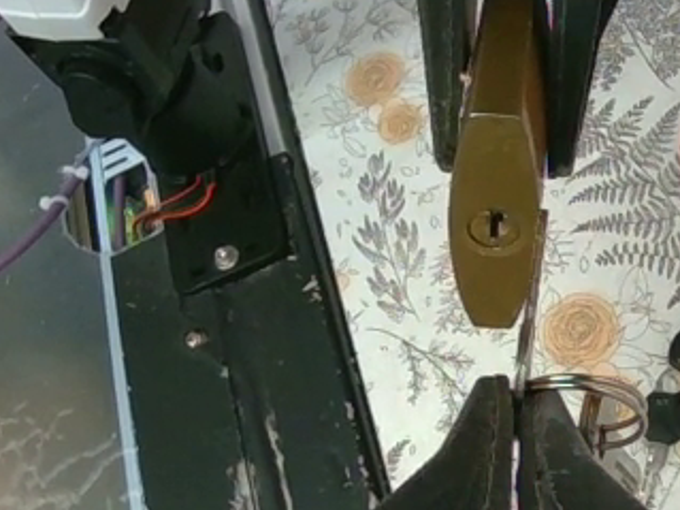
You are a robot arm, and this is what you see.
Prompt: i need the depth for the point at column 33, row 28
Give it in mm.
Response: 466 millimetres

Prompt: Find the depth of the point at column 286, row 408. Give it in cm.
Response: 49.4 centimetres

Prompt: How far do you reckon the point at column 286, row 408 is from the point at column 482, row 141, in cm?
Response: 36.0 centimetres

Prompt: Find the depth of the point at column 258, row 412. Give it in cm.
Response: 50.0 centimetres

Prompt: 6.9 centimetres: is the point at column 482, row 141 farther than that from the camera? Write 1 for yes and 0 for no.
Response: 1

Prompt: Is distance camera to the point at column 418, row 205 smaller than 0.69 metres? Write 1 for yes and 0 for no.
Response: 1

